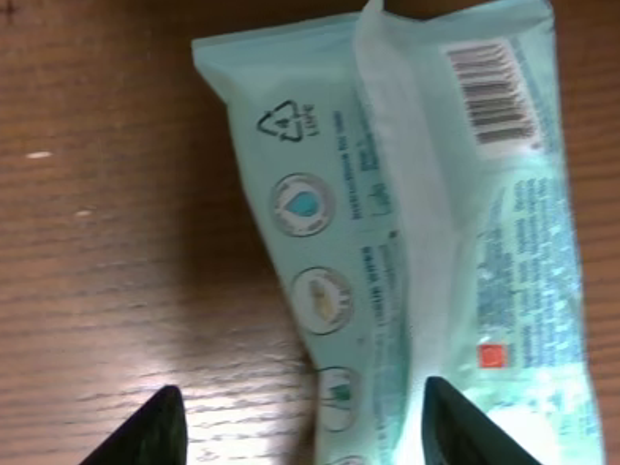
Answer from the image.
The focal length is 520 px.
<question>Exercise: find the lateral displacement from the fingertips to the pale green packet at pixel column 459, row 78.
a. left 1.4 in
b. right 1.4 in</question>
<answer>b</answer>
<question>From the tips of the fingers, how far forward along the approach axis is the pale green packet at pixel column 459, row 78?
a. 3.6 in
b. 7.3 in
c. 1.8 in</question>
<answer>c</answer>
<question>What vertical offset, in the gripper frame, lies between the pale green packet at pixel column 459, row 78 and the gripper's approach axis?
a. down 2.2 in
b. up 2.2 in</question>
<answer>b</answer>
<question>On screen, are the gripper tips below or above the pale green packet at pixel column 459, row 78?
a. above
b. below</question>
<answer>b</answer>
